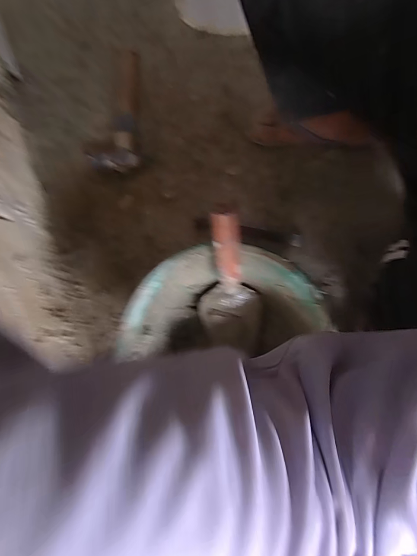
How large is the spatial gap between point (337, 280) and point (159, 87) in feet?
1.812

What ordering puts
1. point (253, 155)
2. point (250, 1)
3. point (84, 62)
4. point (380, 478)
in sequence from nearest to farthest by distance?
1. point (380, 478)
2. point (250, 1)
3. point (253, 155)
4. point (84, 62)

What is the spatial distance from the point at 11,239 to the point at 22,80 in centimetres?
47.2

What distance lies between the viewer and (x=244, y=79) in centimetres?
67.4

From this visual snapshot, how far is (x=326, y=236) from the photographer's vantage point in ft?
1.921

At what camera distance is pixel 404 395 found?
128mm

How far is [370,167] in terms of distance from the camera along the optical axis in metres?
0.599

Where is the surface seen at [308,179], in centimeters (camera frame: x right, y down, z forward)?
(20.3, -19.9, 61.8)

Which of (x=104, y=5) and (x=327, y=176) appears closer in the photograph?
(x=327, y=176)

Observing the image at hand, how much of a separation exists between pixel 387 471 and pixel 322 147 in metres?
0.624

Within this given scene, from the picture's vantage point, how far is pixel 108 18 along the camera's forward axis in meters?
0.719

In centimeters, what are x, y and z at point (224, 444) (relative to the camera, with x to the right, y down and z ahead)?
(0.5, 5.4, 10.2)

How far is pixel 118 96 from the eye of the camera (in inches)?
26.50

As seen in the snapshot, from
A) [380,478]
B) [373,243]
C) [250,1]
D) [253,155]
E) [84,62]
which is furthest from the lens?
[84,62]

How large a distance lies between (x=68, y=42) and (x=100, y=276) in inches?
21.54

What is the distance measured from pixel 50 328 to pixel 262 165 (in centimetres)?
47.9

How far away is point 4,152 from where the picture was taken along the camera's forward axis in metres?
0.529

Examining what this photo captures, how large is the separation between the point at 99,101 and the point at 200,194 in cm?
31.0

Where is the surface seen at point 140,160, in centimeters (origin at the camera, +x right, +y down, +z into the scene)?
(-13.4, -23.4, 62.4)

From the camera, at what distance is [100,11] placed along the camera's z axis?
721mm

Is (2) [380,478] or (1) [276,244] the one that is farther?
(1) [276,244]

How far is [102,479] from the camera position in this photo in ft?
0.237
